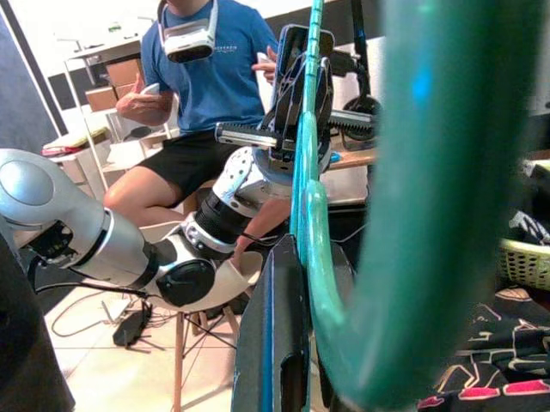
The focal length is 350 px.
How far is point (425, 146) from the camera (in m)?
0.06
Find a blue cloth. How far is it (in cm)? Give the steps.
Location: (216, 86)
Endpoints: (145, 76), (256, 59)
Size in pixels = sqrt((256 - 145)^2 + (76 - 59)^2) = 112 px
Physical size: about 36.6 cm
Distance from the camera = focal length * physical size / size in pixels = 350 * 36.6 / 112 = 114.4 cm
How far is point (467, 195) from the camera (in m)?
0.06
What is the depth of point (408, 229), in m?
0.07
